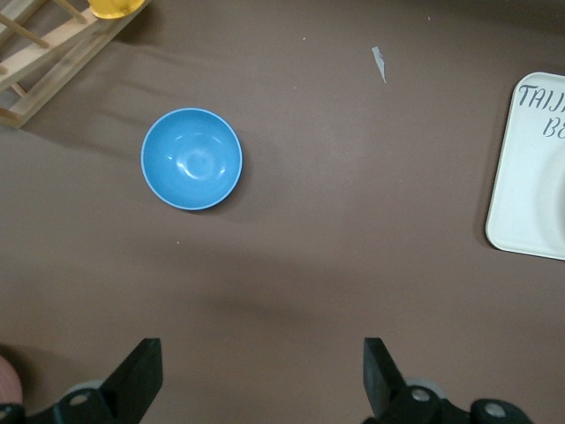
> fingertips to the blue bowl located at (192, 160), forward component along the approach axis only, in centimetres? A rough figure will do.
34 centimetres
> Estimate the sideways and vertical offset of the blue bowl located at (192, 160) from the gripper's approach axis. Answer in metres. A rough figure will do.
left: 0.13 metres, up: 0.11 metres
